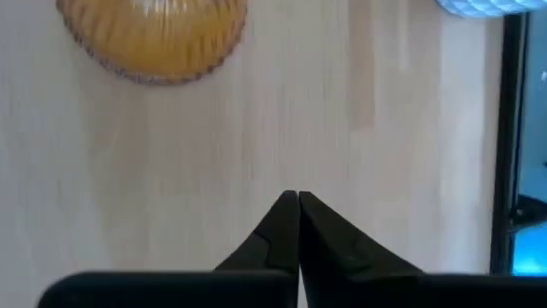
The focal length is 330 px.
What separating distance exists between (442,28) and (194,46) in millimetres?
273

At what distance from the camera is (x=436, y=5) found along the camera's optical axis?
348mm

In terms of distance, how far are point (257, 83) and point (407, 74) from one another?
0.566 feet

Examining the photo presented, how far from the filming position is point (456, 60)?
1.225 ft

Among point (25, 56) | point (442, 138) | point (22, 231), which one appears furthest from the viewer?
point (442, 138)

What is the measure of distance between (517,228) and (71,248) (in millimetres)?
523

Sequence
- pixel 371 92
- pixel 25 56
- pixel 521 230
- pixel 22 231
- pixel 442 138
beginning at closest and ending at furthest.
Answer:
pixel 25 56 → pixel 22 231 → pixel 371 92 → pixel 442 138 → pixel 521 230

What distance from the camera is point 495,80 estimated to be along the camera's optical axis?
402mm

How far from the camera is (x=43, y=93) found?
0.235 meters

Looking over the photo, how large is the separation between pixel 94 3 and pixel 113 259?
0.678ft

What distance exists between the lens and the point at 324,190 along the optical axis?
0.343 meters

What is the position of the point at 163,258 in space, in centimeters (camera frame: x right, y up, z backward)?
(-10.0, -9.5, -29.4)

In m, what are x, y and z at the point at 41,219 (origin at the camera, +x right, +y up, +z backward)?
(-0.183, -0.052, -0.251)

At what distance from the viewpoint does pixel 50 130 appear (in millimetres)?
241

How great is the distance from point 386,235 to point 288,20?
268 millimetres

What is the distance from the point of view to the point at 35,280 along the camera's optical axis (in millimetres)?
258

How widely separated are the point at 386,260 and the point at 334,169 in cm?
28.2

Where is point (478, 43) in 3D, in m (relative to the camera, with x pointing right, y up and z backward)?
(0.241, 0.130, -0.381)

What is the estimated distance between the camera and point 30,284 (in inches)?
10.14

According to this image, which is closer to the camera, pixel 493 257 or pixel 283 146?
pixel 283 146

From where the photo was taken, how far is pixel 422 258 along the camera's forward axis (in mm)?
420

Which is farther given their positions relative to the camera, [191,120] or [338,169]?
[338,169]

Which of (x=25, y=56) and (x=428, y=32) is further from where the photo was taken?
(x=428, y=32)
